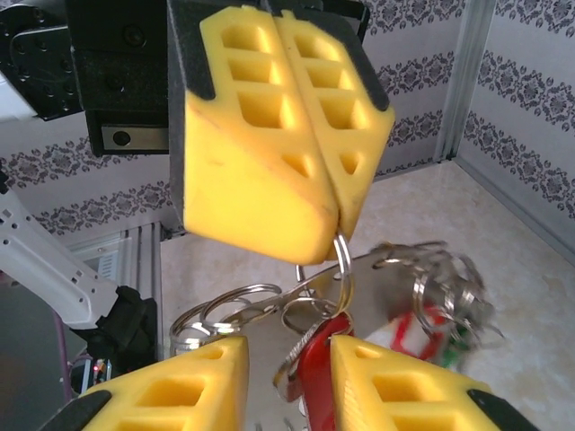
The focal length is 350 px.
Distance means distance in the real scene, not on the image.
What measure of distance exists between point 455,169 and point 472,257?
0.27 metres

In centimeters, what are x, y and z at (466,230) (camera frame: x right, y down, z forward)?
(35.0, 2.1, 68.8)

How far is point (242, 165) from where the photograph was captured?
6.9cm

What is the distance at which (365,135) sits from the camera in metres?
0.08

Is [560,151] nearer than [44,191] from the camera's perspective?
Yes

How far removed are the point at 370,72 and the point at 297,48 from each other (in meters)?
0.02

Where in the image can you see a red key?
(319,361)

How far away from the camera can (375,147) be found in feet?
0.26

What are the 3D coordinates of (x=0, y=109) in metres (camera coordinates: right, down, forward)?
(-0.184, -0.071, 0.224)

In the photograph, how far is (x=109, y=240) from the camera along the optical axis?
0.78 m

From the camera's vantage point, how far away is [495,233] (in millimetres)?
672

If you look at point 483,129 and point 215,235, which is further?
point 483,129

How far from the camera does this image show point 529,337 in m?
0.53

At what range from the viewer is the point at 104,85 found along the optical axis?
112mm

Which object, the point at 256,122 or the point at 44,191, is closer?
the point at 256,122

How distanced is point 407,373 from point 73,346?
689mm

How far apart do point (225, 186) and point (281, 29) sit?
1.86 inches

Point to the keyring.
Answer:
(343, 269)

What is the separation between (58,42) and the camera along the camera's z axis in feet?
0.57
